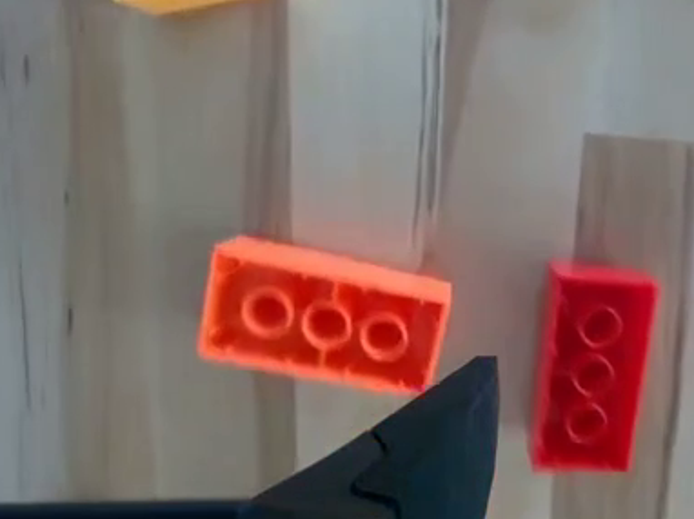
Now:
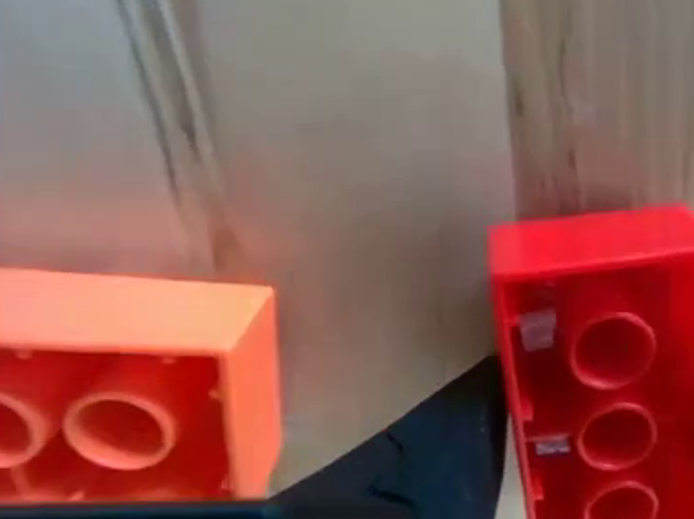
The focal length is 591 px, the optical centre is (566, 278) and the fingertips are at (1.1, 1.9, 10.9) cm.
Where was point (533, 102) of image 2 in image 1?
[587, 209]
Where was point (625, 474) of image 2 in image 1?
[593, 400]
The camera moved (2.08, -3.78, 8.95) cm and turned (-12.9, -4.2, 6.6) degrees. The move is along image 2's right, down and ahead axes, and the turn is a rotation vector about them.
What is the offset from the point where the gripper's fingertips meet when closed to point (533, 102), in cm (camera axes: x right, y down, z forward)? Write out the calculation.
Same point in image 1: (587, 209)
Lens distortion: small
Corrected for the turn = (587, 209) rotated by (12.9, 4.2, -6.6) degrees = (616, 63)
Disparity in x = 616 - 533 = 83 px
Pixels from centre = 616 - 566 = 50 px
Depth = (focal length · move right - pixels from centre · move ahead) / disparity = (591 · 2.08 - 50 · 8.95) / 83 = (1229.28 - 447.5) / 83 = 781.78 / 83 = 9.4 cm
Right of the camera = (x - centre x) · depth / focal length = (533 - 566) · 9.4 / 591 = -0.5 cm
Down from the camera = (y - centre y) · depth / focal length = (102 - 278) · 9.4 / 591 = -2.8 cm
Offset = (right, down, depth) - fingertips = (-0.5, -2.8, 9.4) - (1.1, 1.9, 10.9) = (-1.6, -4.7, -1.5) cm
Between the fingers? no
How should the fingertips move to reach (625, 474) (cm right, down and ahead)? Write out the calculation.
Same point in image 1: (593, 400)
Lens distortion: small
Corrected for the turn = (593, 400) rotated by (12.9, 4.2, -6.6) degrees = (642, 260)
Disparity in y = 260 - 474 = -214 px
Pixels from centre = 260 - 278 = -18 px
Depth = (focal length · move down - pixels from centre · move ahead) / disparity = (591 · (-3.78) - (-18) · 8.95) / (-214) = (-2233.98 - (-161.1)) / (-214) = -2072.88 / (-214) = 9.7 cm
Right of the camera = (x - centre x) · depth / focal length = (625 - 566) · 9.7 / 591 = 1.0 cm
Down from the camera = (y - centre y) · depth / focal length = (474 - 278) · 9.7 / 591 = 3.2 cm
Offset = (right, down, depth) - fingertips = (1.0, 3.2, 9.7) - (1.1, 1.9, 10.9) = (-0.1, 1.3, -1.2) cm
Between the fingers? yes
